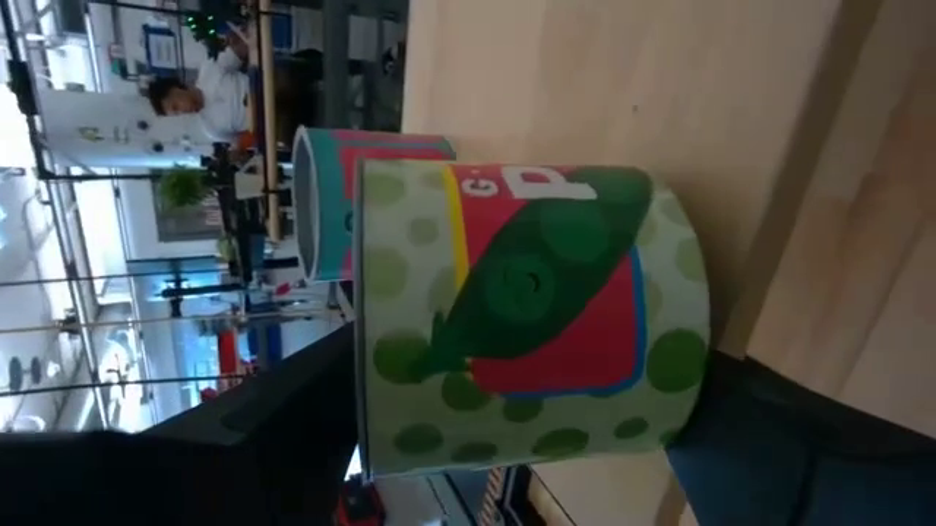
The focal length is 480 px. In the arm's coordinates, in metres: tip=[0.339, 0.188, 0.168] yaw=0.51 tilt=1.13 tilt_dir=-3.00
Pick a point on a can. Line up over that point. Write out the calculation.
Can: at (531, 291)
Going straight down, the gripper lands at: (893, 309)
Gap right in the image ~ 0.029 m (as if seen from straight overhead; perspective puts the point's pixel left of the landing spot)
Gap up in the image ~ 0.016 m
Image right, in the arm's axes = (cos(yaw), sin(yaw)) = (cos(0.51), sin(0.51)) = (0.873, 0.488)
Image up, in the arm's axes = (-sin(yaw), cos(yaw)) = (-0.488, 0.873)
Move = gap right * image right + gap up * image up = 0.029 * (0.873, 0.488) + 0.016 * (-0.488, 0.873) = (0.018, 0.028) m
Target = tip + move = (0.339, 0.188) + (0.018, 0.028) = (0.357, 0.216) m
Length of the move = sqrt(0.018**2 + 0.028**2) = 0.033 m
Lined up before moving (within 0.02 m)? 0.033 >= 0.02, so no
